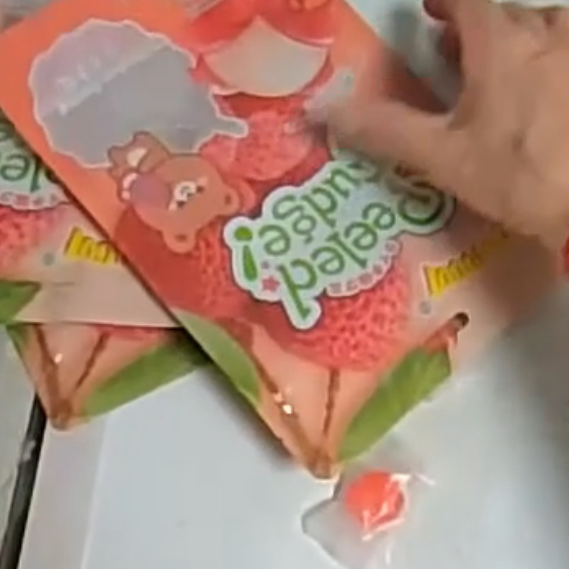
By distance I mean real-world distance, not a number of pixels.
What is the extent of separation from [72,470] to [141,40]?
181mm

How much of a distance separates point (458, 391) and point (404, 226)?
7.0 centimetres

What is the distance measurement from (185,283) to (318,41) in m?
0.13

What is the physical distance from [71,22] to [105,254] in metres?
0.10

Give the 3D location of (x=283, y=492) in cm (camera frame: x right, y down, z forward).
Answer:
(0.0, 7.9, 39.3)

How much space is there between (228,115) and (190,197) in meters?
0.04

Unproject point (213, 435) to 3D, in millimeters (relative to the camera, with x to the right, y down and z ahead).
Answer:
(-28, 59, 400)

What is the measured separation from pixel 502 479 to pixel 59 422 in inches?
6.88

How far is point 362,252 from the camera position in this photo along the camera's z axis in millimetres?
408

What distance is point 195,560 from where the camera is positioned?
0.39 meters

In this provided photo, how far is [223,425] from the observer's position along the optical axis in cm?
40.1

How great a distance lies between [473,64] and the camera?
37.9cm

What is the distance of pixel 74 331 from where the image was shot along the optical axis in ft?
1.36

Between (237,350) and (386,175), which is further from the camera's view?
(386,175)

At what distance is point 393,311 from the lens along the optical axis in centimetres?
40.0

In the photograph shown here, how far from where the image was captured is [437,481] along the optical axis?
396 mm

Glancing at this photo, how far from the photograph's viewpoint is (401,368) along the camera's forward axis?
394 millimetres

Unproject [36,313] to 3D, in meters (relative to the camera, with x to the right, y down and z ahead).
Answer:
(-0.097, 0.011, 0.396)

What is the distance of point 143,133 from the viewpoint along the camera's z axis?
0.41m
